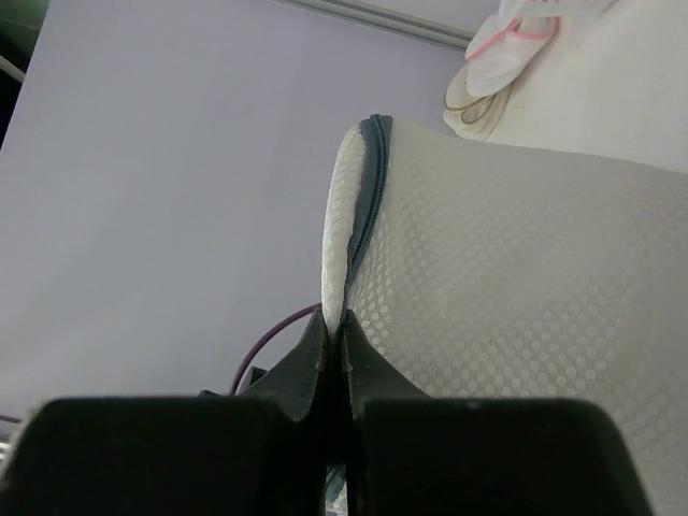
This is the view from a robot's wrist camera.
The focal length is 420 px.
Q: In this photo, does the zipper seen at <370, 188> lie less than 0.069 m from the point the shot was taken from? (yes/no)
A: no
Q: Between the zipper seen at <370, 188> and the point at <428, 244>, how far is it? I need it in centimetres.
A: roughly 3.3 cm
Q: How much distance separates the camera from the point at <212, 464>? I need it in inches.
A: roughly 1.2 in
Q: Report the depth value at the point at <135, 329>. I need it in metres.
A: roughly 0.809 m
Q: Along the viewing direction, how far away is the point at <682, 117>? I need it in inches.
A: roughly 12.1 in
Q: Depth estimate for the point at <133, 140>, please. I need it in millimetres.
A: roughly 834 mm
